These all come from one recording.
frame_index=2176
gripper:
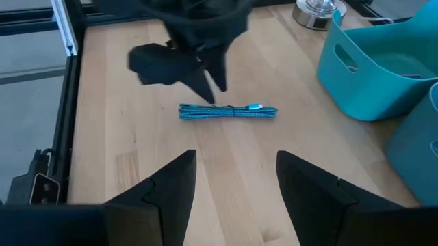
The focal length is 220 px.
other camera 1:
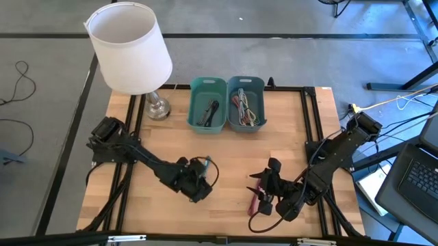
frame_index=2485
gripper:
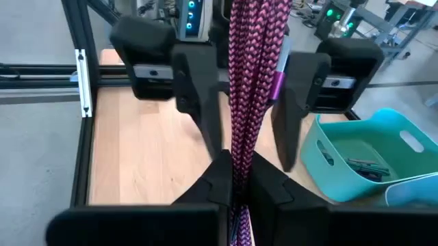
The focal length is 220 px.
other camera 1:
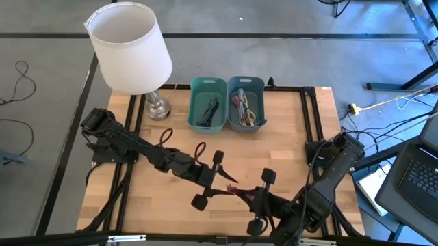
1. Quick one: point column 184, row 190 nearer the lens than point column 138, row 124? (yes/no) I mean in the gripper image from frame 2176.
Yes
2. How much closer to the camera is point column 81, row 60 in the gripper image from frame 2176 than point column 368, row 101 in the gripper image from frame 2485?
193.7 centimetres
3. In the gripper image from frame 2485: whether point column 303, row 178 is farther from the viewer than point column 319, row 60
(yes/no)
Yes
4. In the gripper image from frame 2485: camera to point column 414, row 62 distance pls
343.9 centimetres
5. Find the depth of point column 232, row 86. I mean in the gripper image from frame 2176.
42.2 centimetres
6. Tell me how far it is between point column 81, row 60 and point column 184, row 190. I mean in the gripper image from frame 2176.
48.7 centimetres
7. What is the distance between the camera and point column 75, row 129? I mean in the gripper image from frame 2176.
35.5 centimetres
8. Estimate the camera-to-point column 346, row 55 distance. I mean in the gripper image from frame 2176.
37.6 centimetres
